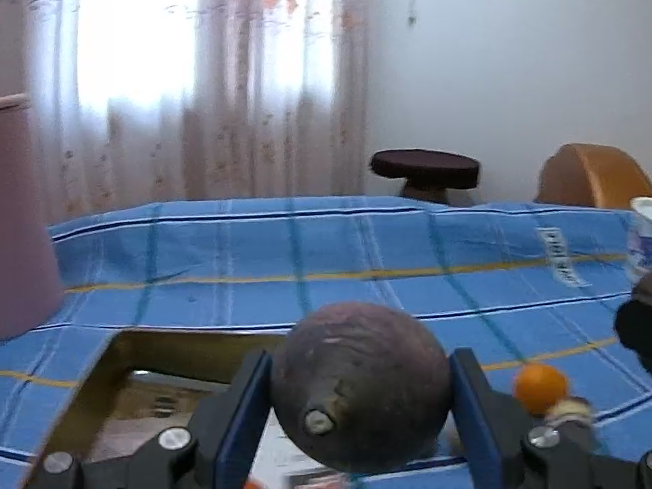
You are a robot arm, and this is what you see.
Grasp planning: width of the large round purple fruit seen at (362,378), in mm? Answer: 47 mm
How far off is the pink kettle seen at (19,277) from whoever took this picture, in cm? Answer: 28.3 cm
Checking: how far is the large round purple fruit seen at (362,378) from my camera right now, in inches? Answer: 3.7 in
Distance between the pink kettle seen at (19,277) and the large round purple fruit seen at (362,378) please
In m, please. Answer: 0.364 m
